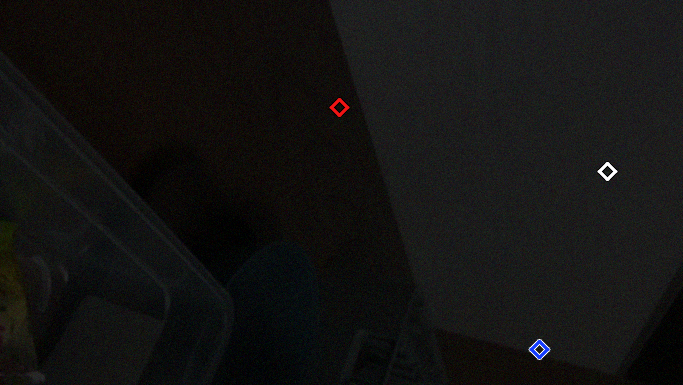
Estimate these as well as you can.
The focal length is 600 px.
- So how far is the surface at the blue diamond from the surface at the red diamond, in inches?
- 30.0 inches.
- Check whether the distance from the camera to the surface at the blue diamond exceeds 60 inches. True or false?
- False.
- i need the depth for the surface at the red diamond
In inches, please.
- 24.2 inches.
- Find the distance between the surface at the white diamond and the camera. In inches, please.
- 25.1 inches.
